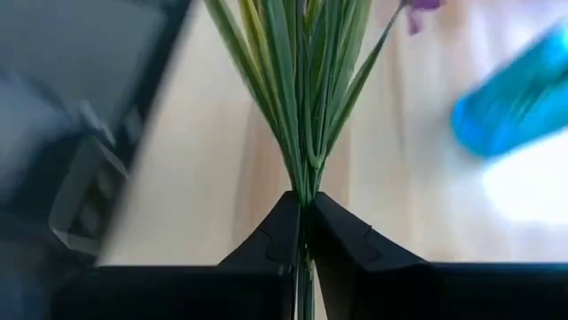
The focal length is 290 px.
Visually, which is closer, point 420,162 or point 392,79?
point 420,162

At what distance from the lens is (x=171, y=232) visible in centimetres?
16.3

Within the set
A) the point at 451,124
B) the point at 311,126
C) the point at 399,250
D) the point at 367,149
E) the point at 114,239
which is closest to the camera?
the point at 399,250

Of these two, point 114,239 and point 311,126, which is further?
point 114,239

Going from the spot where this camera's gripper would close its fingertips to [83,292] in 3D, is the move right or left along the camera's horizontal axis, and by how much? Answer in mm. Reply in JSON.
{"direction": "left", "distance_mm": 34}

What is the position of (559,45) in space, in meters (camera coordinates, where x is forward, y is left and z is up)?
(0.177, -0.172, 0.069)

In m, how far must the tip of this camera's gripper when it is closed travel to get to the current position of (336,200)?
0.088

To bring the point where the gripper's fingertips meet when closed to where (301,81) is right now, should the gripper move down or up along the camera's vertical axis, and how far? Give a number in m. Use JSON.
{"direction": "up", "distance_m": 0.046}

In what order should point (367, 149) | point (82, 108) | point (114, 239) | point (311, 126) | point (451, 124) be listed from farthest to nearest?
point (451, 124) → point (367, 149) → point (82, 108) → point (114, 239) → point (311, 126)

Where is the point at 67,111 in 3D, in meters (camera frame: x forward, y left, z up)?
(0.174, 0.132, 0.028)

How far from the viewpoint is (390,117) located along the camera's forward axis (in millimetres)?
229

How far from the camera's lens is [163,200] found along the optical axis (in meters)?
0.169

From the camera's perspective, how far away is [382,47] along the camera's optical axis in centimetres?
25.8

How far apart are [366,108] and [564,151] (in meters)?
0.193

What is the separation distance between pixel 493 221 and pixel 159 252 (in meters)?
0.233

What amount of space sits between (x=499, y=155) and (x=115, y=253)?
0.283 meters

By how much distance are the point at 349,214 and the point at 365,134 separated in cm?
14.4

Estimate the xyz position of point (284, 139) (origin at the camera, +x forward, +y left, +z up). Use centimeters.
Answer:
(10.8, -0.1, 0.7)

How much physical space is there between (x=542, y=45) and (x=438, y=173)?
0.104 meters

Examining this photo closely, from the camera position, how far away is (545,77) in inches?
7.14

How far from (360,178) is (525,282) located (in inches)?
6.72

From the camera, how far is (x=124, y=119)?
0.593 ft

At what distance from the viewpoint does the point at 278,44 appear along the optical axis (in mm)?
103

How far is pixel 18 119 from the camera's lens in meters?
0.165

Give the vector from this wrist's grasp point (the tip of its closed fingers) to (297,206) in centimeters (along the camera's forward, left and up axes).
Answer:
(-1.9, 0.6, 0.3)

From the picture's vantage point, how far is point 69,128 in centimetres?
17.0

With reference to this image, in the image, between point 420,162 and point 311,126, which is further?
point 420,162
